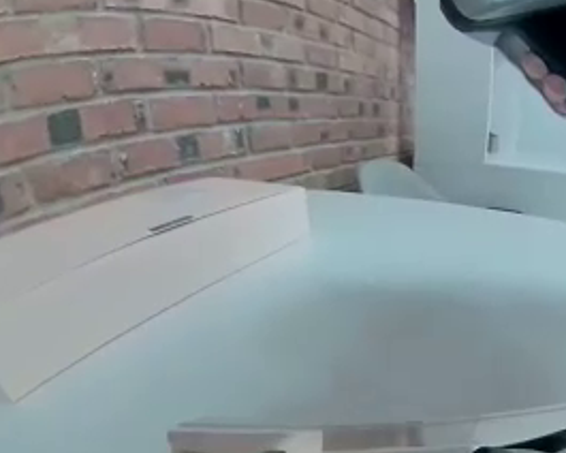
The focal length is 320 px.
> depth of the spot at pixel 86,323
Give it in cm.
Roughly 23.1cm
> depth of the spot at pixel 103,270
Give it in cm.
Roughly 24.2cm
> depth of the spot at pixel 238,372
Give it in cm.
Roughly 19.0cm
